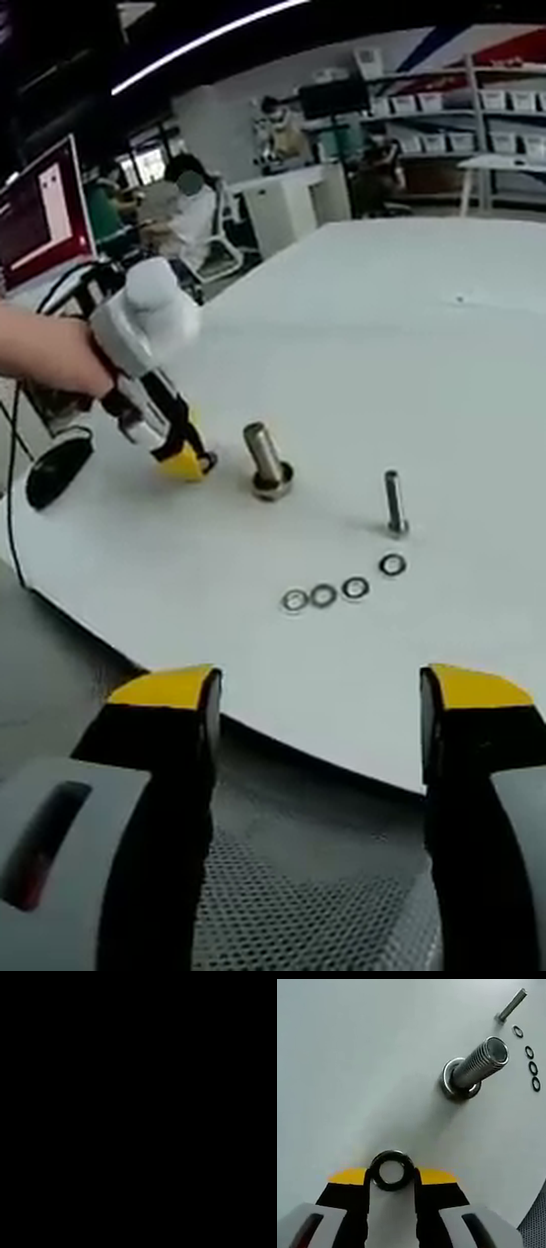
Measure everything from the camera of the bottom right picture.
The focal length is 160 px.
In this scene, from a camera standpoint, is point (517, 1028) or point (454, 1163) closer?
point (454, 1163)

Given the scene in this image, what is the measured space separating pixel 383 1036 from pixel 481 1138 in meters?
0.14

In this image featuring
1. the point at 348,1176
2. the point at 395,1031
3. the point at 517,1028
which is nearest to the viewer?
the point at 348,1176

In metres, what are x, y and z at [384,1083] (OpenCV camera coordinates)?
(-0.023, -0.026, 0.136)

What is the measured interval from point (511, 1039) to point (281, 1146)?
291 mm

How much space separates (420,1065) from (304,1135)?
0.413 ft

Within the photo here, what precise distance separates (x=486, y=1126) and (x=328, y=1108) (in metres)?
0.15

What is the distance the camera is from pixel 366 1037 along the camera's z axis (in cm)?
13.8

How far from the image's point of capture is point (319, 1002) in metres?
0.14

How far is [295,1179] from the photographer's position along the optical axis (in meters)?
0.12

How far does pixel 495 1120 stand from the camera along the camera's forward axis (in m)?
0.14

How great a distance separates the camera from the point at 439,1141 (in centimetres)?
13.7

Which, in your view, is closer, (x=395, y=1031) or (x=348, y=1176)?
(x=348, y=1176)

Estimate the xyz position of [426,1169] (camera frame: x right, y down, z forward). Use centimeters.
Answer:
(1.0, 3.7, 10.1)

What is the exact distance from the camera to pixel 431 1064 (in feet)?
0.47

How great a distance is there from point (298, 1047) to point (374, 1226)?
198 mm

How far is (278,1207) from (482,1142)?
228 mm

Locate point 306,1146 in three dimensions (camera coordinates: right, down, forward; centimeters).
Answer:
(-9.5, 3.3, 12.2)

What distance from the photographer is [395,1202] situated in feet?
0.42

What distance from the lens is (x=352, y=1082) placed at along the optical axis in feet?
0.43

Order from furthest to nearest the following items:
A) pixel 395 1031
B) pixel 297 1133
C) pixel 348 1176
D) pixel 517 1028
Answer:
pixel 517 1028, pixel 395 1031, pixel 297 1133, pixel 348 1176

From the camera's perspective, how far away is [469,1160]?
0.454 feet
